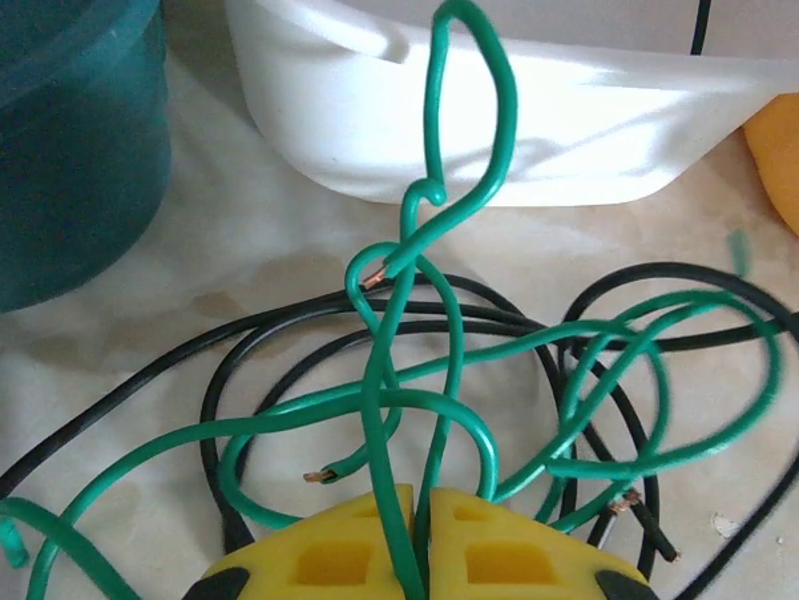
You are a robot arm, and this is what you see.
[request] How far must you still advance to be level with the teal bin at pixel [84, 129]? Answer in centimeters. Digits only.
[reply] 2.0
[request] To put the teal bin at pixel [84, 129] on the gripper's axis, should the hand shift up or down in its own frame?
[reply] up
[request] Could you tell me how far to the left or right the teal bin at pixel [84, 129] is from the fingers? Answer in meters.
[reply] left: 0.055
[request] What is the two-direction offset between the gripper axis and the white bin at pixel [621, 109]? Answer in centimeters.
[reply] right: 4.2, up: 6.4
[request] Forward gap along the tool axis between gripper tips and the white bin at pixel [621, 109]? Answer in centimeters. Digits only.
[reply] 5.0
